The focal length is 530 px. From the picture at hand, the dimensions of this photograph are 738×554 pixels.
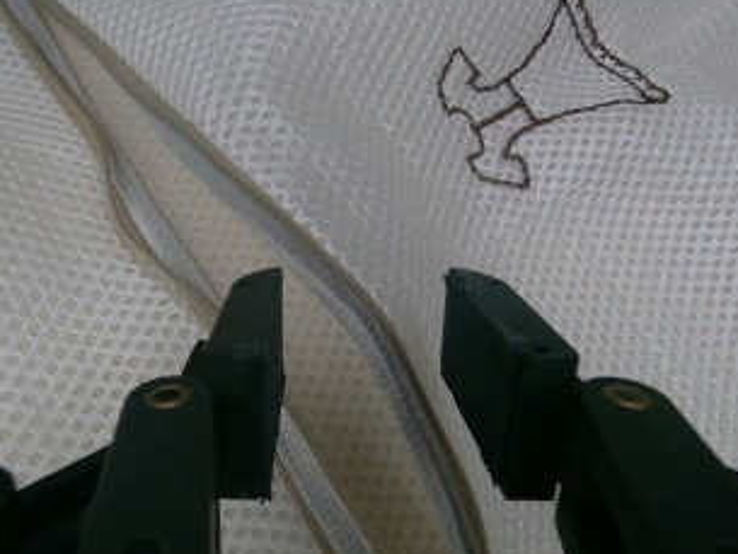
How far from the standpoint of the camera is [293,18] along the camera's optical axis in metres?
0.132

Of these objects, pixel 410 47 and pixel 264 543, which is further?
pixel 410 47

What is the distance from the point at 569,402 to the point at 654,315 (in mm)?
98

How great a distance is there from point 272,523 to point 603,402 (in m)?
0.078

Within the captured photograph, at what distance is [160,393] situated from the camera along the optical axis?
6.8cm

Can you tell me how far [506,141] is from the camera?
165 mm

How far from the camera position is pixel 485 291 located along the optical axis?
0.295 ft

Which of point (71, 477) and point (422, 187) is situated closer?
point (71, 477)

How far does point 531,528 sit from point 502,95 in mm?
121

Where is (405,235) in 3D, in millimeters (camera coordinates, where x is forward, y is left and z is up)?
(133, -9, 10)

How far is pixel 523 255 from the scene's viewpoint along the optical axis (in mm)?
156

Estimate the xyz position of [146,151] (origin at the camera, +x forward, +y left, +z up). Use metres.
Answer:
(0.145, 0.064, 0.036)

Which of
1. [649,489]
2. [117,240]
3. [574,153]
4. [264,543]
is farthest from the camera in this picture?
[574,153]

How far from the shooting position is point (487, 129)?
16.4cm

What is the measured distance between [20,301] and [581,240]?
151 millimetres

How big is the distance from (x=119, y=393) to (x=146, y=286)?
28 millimetres

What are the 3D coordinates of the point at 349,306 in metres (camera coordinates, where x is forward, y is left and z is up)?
(0.105, 0.004, -0.006)

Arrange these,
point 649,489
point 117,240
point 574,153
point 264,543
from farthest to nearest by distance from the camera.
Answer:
point 574,153, point 117,240, point 264,543, point 649,489

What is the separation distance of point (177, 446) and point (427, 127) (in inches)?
4.74

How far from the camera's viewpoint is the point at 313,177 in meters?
0.118

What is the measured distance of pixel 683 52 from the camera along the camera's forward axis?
191mm

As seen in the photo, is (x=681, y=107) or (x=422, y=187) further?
(x=681, y=107)

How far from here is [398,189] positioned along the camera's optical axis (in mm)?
139
